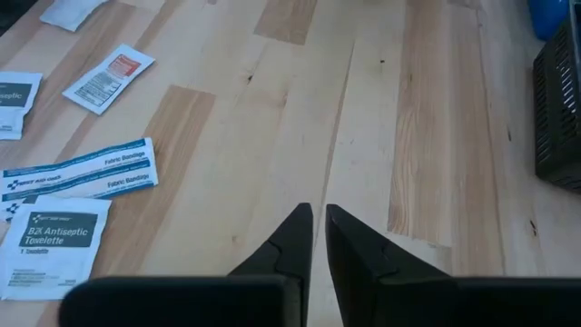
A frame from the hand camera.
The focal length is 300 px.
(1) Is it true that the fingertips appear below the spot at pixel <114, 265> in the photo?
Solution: No.
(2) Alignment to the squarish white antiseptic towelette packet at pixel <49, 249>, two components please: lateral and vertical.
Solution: 14.5cm left and 4.6cm down, roughly.
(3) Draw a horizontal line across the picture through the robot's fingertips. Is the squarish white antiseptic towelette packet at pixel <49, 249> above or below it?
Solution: The squarish white antiseptic towelette packet at pixel <49, 249> appears below the robot's fingertips in the picture.
